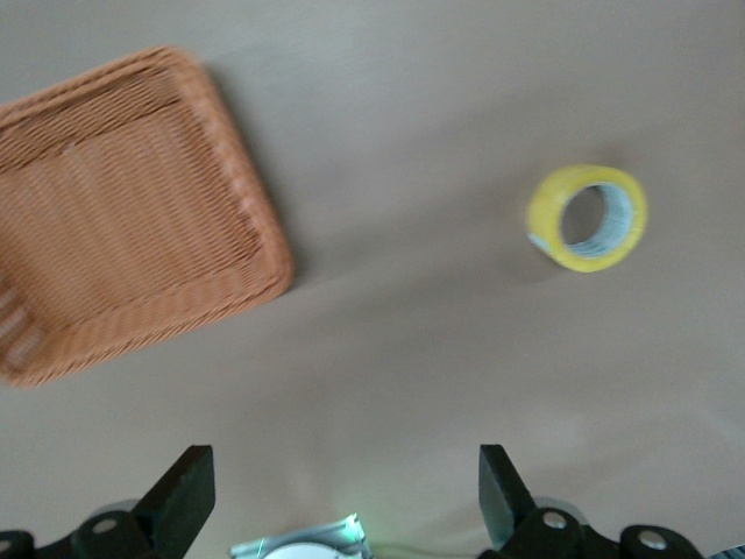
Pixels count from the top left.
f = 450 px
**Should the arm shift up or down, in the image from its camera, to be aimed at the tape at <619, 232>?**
up

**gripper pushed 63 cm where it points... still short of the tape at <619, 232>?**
no

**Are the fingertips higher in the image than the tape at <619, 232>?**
no

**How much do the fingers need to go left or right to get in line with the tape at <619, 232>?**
right by 27.4 cm

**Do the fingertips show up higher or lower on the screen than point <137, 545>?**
higher

